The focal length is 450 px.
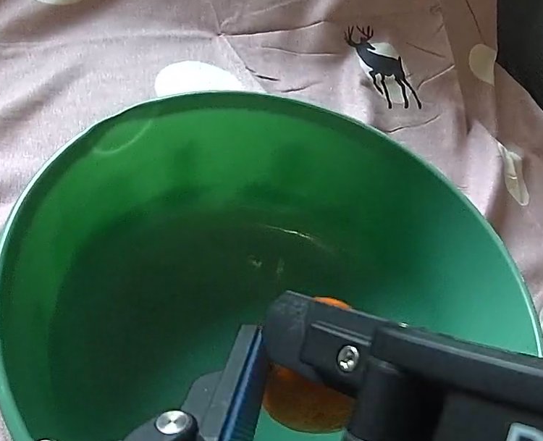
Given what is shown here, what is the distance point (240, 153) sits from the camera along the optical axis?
0.722 feet

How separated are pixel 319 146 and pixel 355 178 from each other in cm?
2.5

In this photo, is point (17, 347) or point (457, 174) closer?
point (17, 347)

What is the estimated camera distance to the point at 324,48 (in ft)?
1.306

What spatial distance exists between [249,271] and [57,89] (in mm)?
184

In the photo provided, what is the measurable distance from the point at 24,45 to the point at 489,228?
0.341m

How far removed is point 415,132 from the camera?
386mm

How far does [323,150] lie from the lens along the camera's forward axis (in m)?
0.220

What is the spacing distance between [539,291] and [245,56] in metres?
0.311

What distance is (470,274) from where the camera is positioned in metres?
0.193

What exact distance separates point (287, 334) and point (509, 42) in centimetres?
57.8

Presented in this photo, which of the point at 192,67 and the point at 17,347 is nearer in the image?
the point at 17,347

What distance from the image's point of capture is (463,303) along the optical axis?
196 mm

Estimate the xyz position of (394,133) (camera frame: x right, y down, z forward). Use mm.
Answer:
(106, -76, 370)

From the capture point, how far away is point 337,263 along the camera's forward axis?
238 millimetres

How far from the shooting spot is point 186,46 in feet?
1.130

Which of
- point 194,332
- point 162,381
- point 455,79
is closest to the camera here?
point 162,381

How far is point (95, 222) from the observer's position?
0.599 ft

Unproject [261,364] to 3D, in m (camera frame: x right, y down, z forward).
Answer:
(-0.003, 0.036, 0.107)

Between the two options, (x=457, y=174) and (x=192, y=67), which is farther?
(x=457, y=174)

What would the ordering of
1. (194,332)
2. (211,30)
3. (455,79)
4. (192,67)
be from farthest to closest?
(455,79), (211,30), (192,67), (194,332)

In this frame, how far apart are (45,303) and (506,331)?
7.48 inches

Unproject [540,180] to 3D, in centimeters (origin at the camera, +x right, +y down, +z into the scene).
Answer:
(30.6, -4.8, 44.1)
